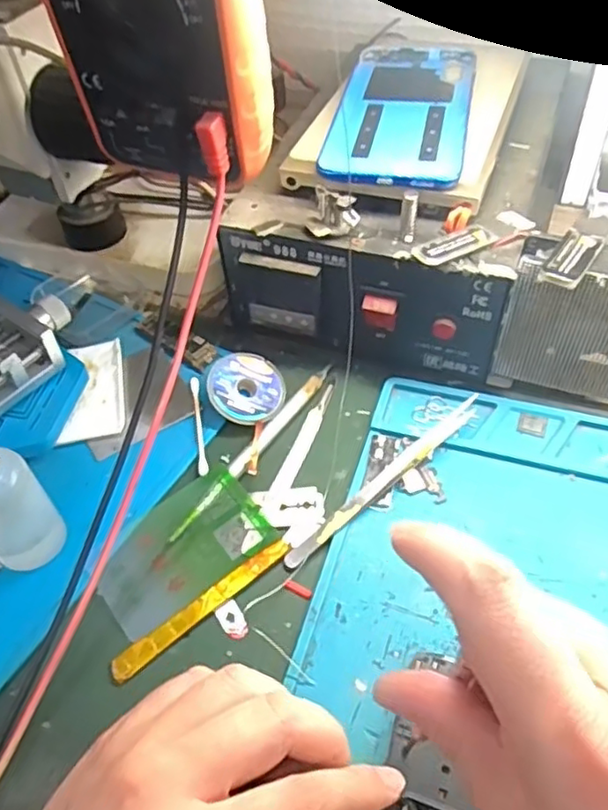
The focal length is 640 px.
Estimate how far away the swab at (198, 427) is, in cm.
36.9
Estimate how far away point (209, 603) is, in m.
0.301
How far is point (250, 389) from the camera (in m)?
0.374
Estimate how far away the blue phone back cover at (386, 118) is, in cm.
38.5
